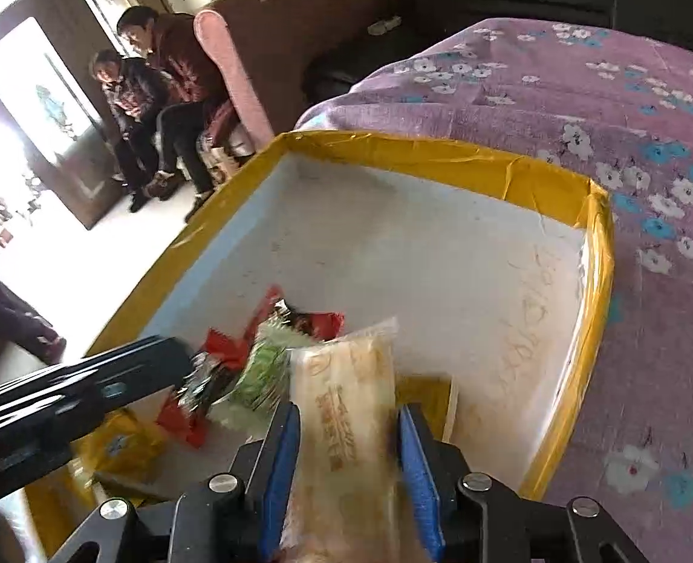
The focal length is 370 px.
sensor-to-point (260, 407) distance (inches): 5.9
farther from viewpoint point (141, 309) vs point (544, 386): point (141, 309)
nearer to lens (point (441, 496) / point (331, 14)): point (441, 496)
